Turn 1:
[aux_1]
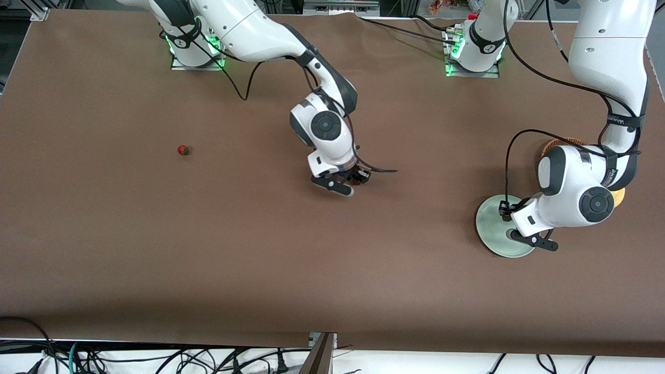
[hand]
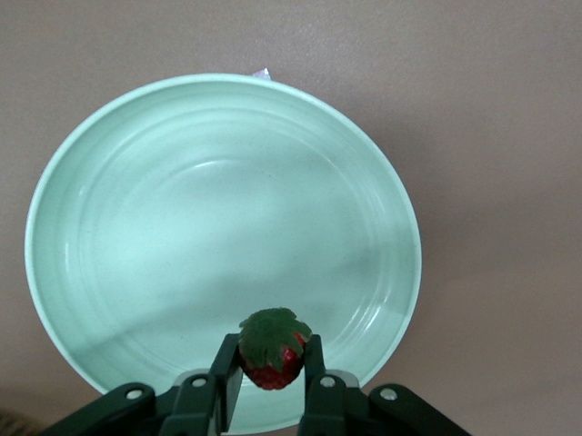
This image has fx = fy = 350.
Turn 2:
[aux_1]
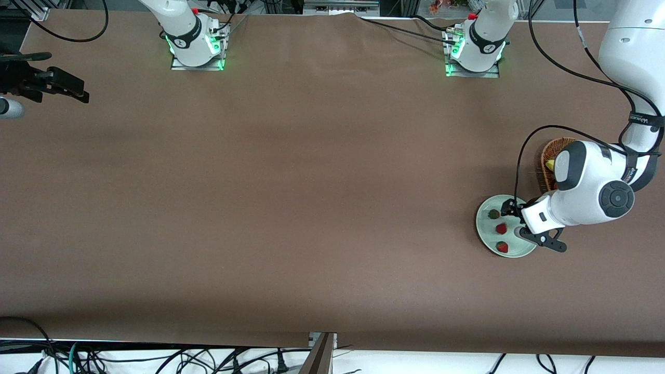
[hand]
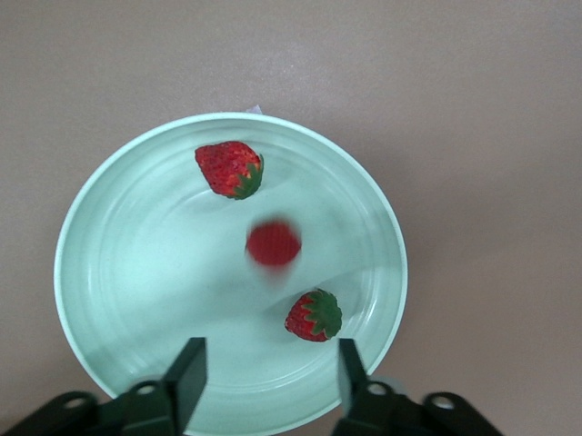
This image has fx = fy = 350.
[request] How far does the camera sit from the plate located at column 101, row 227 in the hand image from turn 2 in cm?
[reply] 19.3 cm
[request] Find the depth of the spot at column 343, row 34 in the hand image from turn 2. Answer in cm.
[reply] 20.2 cm
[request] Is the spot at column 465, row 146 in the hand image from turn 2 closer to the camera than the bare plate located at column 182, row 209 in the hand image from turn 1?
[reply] No
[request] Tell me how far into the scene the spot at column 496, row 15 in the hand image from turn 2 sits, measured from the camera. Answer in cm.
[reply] 20.9 cm
